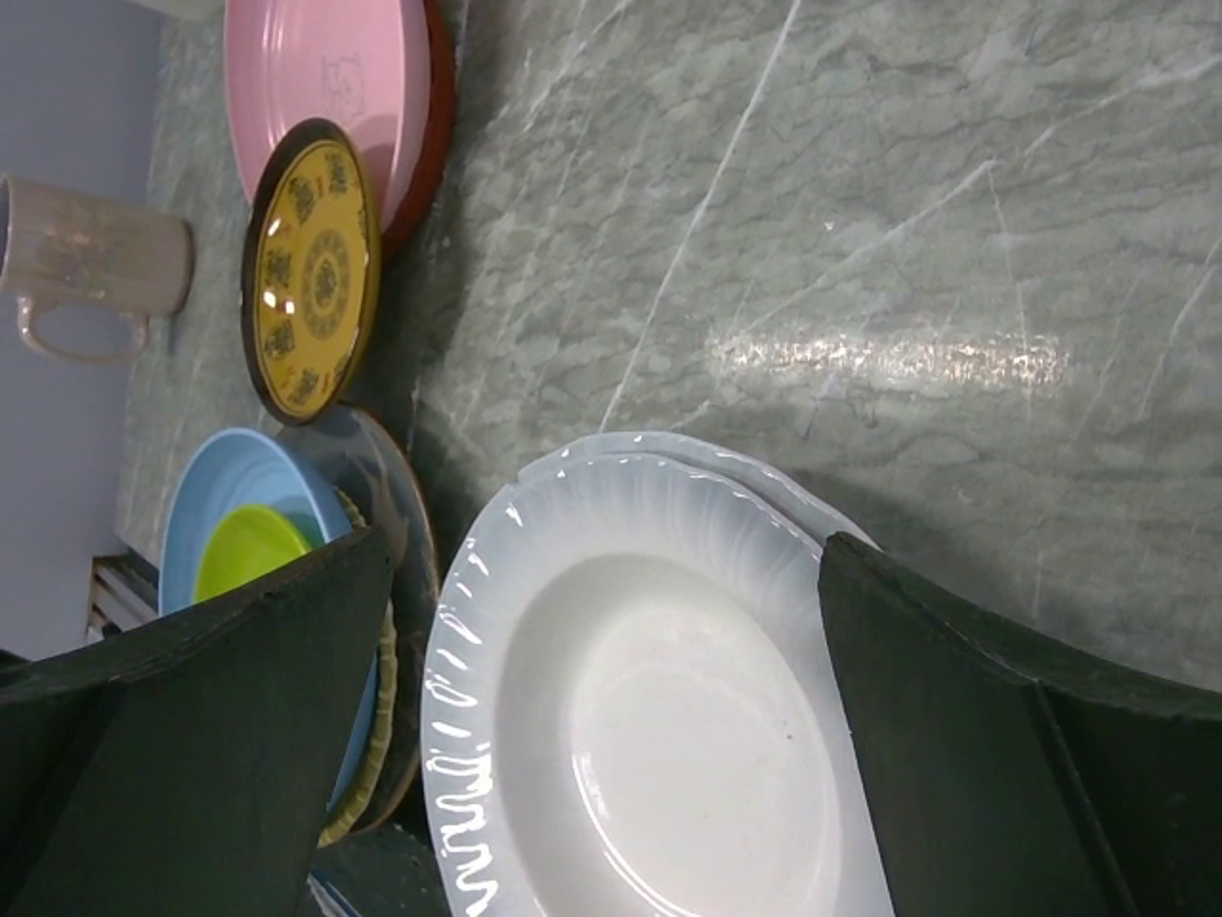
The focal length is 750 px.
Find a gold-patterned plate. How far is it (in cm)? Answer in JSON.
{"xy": [312, 256], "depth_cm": 39.3}
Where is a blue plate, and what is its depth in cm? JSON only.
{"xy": [239, 469], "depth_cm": 39.3}
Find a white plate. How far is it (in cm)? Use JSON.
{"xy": [638, 746], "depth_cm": 24.4}
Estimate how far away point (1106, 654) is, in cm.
17.2
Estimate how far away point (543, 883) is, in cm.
24.5
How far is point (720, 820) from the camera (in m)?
0.221
